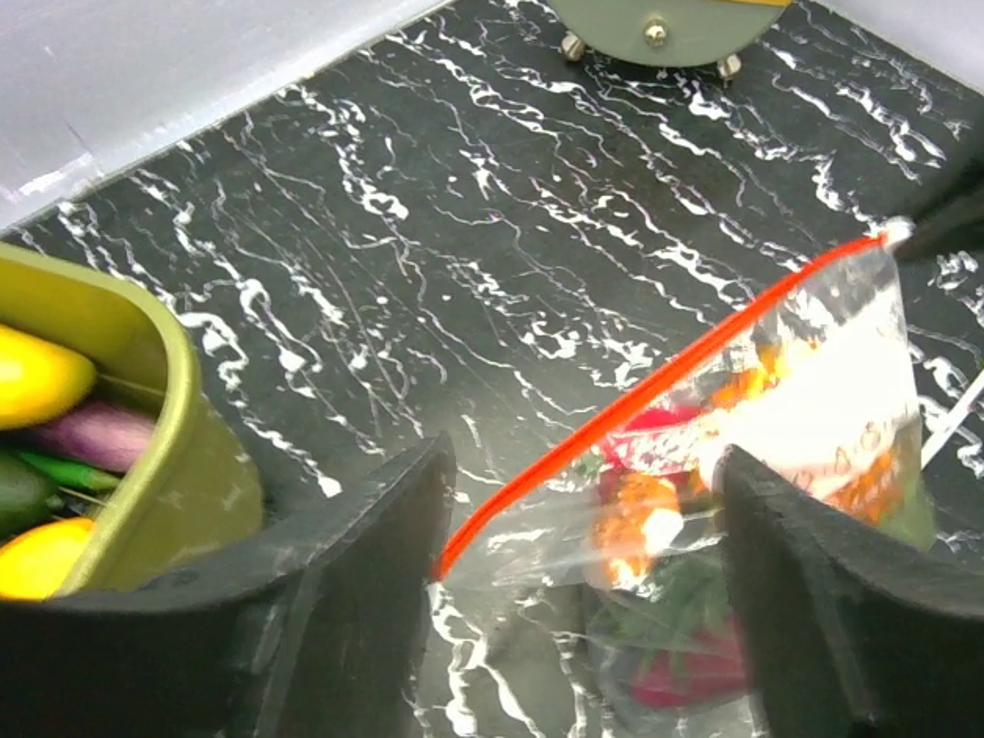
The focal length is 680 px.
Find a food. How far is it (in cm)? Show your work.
Location: (11, 381)
Edge pixels: (16, 331), (16, 426)
Span in the image = 426 − 331 = 95 px
Actual span ≈ 5.3 cm
Distance = focal length × actual span ÷ span in the image = 680 × 5.3 ÷ 95 = 37.9 cm
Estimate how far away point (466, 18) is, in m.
0.70
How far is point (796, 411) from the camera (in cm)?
29.4
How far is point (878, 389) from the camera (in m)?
0.29
